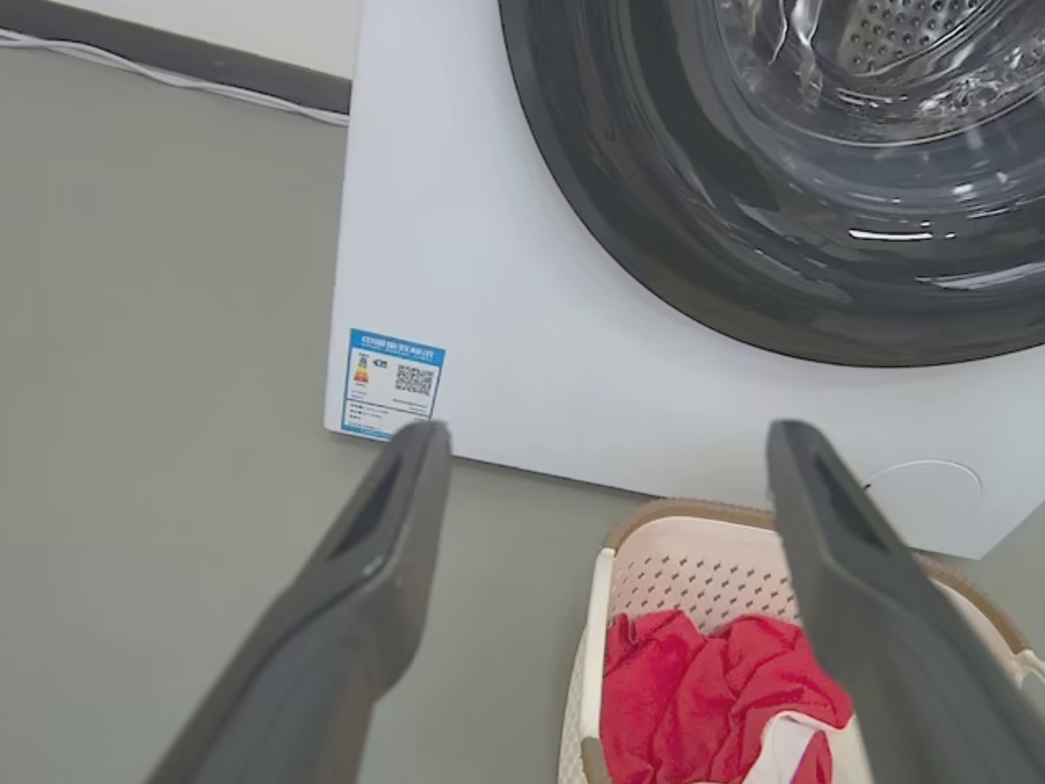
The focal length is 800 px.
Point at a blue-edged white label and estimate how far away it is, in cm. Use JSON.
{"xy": [395, 369], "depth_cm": 57.4}
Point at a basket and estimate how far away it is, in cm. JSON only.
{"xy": [693, 557], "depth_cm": 52.6}
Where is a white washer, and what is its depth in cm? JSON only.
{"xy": [678, 275], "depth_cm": 48.4}
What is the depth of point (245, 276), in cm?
76.0
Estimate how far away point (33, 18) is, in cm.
99.4
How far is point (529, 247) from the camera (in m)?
0.497
